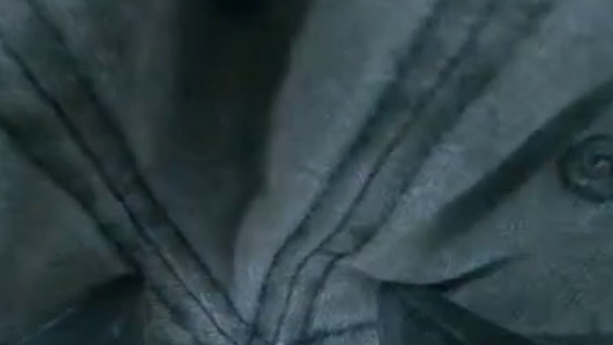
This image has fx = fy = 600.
**Question:** How far into the scene is pixel (574, 206), counting from the camera? (Unit: cm)
**Answer:** 9.9 cm.

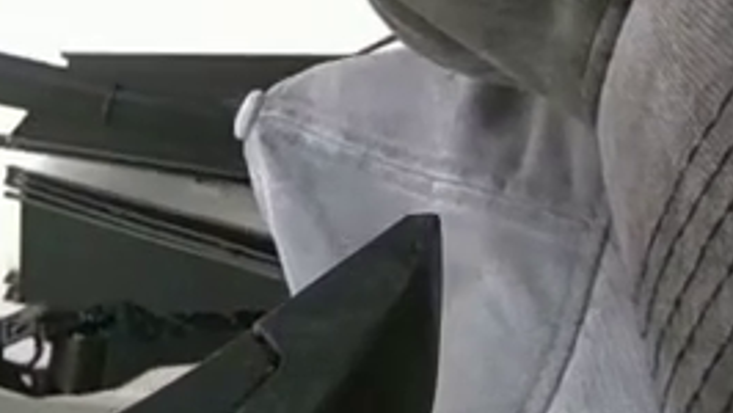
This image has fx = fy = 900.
**Question:** How far into the scene is pixel (100, 9), counting from the camera? (Unit: cm)
**Answer:** 372.4 cm.

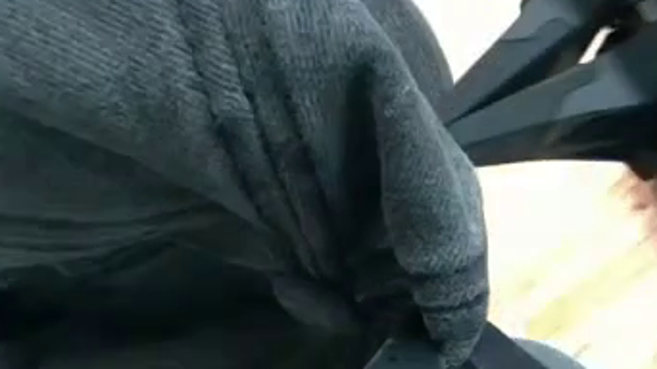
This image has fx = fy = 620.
**Question:** How far into the scene is pixel (267, 60), counting from the camera? (Unit: cm)
**Answer:** 9.9 cm.

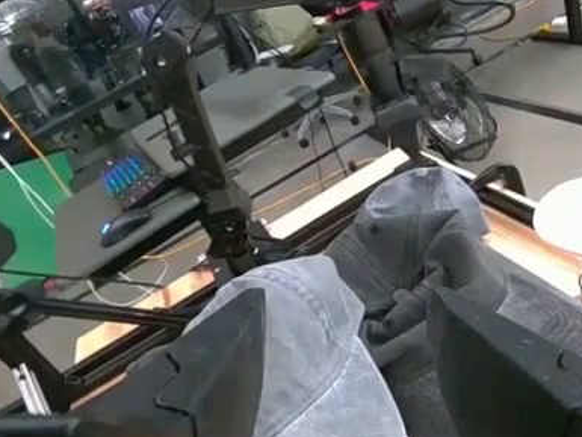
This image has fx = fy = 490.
**Question:** How far into the scene is pixel (183, 192), counting from the camera? (Unit: cm)
**Answer:** 113.2 cm.

